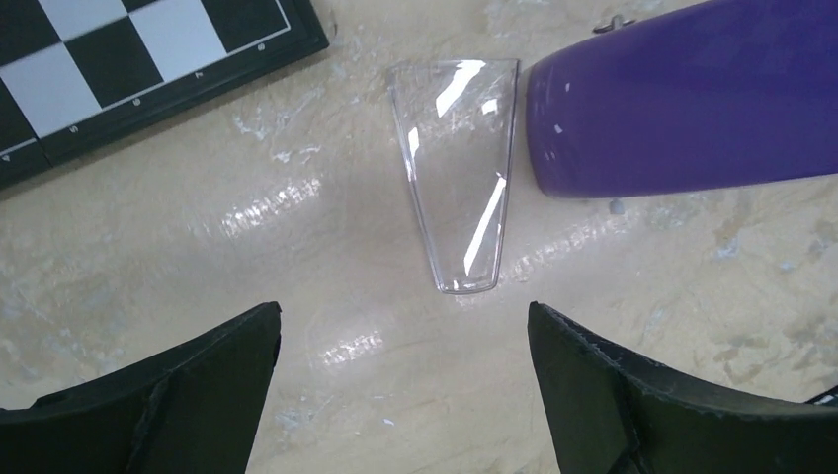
Question: sideways move needed to align with the purple bottle in millimeters? A rough figure will do. Leave out the unit. Count right as positive.
Answer: 117

Question: Sideways distance, fingertips to the checkerboard @ (112, 63) in millimeters? A rough figure will do. Leave out the unit. Positive means right.
Answer: -153

Question: What is the depth gap between the gripper fingertips and the checkerboard @ (112, 63), along the approach direction only in millimeters? A rough figure will do. Leave out the unit.
Answer: 131

Question: Does the TCP fall short of the purple bottle after 80 mm along its heading?
Answer: No.

